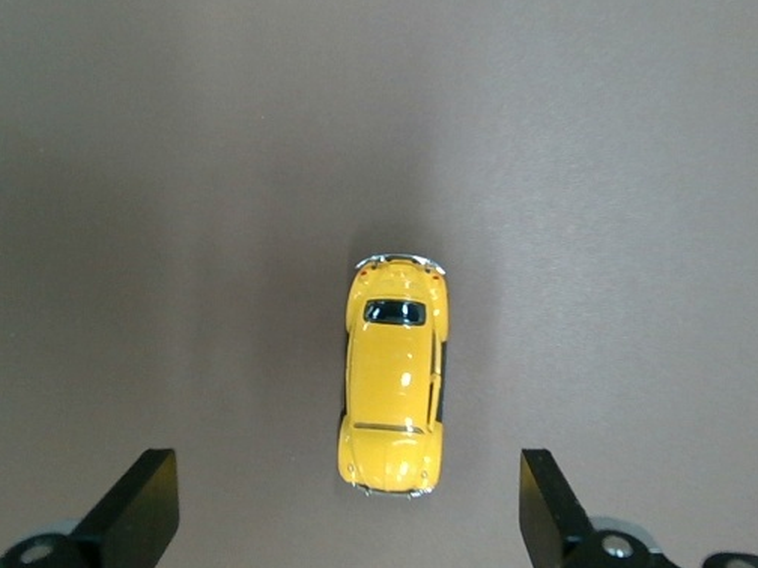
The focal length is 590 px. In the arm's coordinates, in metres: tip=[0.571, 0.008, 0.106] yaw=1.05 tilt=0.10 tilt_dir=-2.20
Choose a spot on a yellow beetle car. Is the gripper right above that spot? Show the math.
Yellow beetle car: at (397, 313)
Spot straight below the gripper: (381, 373)
Offset right in the picture ≈ 0.007 m
Offset up in the picture ≈ 0.025 m
Picture right, in the arm's axes = (cos(yaw), sin(yaw)) = (cos(1.05), sin(1.05)) = (0.498, 0.867)
Picture up, in the arm's axes = (-sin(yaw), cos(yaw)) = (-0.867, 0.498)
Move = offset right * picture right + offset up * picture up = 0.007 * (0.498, 0.867) + 0.025 * (-0.867, 0.498) = (-0.018, 0.019) m
New position = tip + move = (0.571, 0.008) + (-0.018, 0.019) = (0.553, 0.027) m
Distance to move = sqrt((-0.018)^2 + 0.019^2) = 0.026 m
Lined up (within 0.02 m)? 0.026 >= 0.02, so no
